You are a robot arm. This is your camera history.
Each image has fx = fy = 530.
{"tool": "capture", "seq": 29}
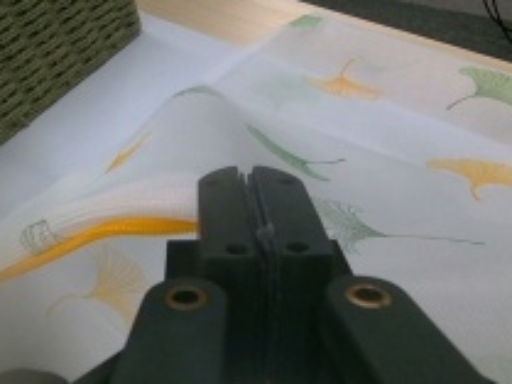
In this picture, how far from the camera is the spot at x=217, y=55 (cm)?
43.0 cm.

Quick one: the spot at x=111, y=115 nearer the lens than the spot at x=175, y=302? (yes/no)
No.

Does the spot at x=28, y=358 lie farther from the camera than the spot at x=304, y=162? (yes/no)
No.

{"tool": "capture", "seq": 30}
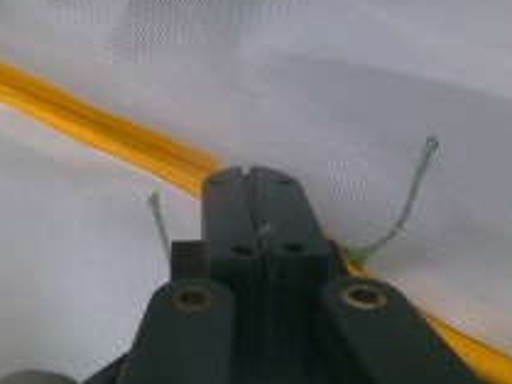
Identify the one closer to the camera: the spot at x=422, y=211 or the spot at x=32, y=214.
The spot at x=422, y=211.

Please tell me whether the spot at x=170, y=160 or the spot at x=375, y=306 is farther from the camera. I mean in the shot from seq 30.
The spot at x=170, y=160.

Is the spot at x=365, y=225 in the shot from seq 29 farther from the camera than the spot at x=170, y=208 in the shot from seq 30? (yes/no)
Yes.

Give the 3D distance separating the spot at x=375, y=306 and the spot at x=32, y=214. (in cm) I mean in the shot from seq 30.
11.7 cm.

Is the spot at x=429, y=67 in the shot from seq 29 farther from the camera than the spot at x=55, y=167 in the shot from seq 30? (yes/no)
Yes.

